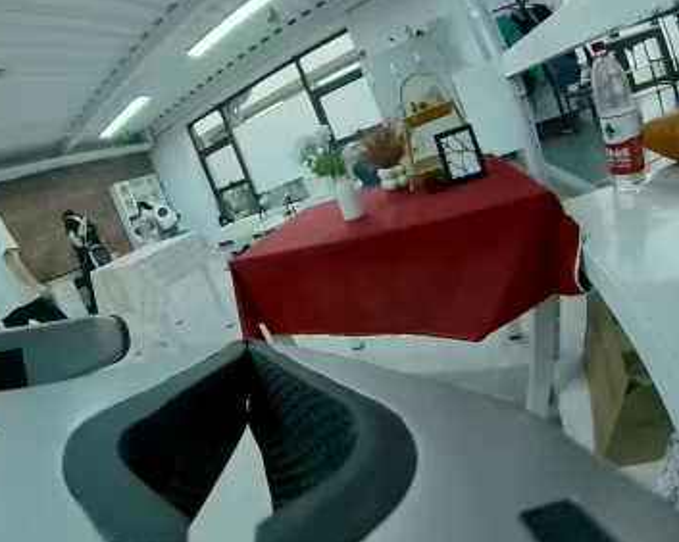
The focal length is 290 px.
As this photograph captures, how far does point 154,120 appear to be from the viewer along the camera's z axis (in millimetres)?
4092

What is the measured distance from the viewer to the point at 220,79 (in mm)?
3658

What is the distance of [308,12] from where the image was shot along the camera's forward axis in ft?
9.655

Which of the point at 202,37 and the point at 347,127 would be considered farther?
the point at 347,127

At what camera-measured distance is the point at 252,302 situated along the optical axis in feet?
2.809

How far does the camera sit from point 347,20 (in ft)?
9.756

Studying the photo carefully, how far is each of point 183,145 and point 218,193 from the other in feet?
3.635

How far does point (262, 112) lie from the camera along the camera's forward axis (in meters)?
4.083

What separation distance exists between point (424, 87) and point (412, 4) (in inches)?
46.10

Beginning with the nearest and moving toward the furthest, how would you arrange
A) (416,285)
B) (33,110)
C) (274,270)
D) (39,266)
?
(416,285) < (274,270) < (33,110) < (39,266)

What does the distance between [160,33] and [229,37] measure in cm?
119.8

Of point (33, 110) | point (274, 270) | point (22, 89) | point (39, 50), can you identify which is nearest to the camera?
point (274, 270)

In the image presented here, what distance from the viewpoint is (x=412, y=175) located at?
34.96 inches

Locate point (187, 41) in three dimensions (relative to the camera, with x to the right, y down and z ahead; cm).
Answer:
(-163.0, -264.2, 234.2)

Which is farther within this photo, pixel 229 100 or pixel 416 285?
pixel 229 100

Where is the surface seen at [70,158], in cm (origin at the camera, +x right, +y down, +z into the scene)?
(-421.6, -164.1, 305.9)

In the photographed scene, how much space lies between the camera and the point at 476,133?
3.056 m

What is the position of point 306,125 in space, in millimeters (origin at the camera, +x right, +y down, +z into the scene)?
(-421, -2204, 4074)

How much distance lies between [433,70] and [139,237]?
501.0cm

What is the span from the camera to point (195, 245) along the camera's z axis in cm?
183.7

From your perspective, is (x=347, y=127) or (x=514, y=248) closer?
(x=514, y=248)

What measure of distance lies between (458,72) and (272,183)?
10.590 feet

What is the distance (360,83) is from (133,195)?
4170 millimetres
